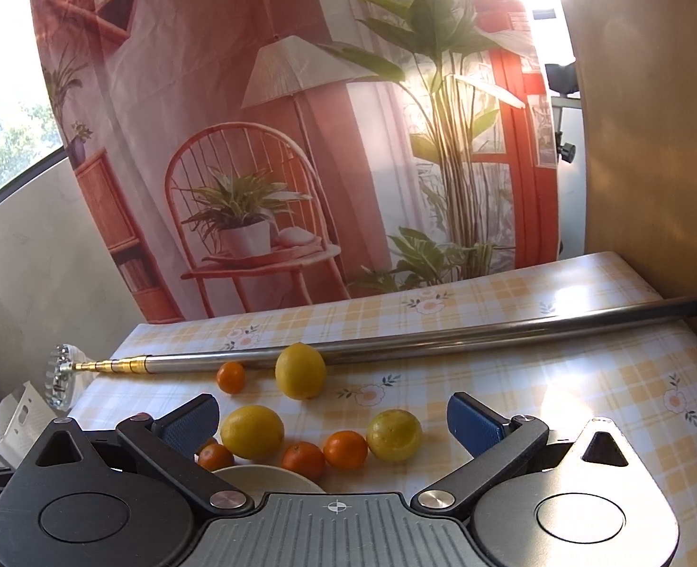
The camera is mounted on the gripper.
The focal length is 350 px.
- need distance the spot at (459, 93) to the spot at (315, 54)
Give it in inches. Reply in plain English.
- The estimated distance from the spot at (315, 54) to the spot at (459, 93) is 11.0 inches.
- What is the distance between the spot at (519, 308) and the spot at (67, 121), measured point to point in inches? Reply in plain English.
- Straight-line distance, the spot at (519, 308) to the spot at (67, 121): 46.9 inches.
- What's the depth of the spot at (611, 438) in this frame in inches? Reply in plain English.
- The spot at (611, 438) is at a depth of 2.6 inches.
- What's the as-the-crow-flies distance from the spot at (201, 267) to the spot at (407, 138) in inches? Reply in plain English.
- The spot at (201, 267) and the spot at (407, 138) sit about 24.5 inches from each other.
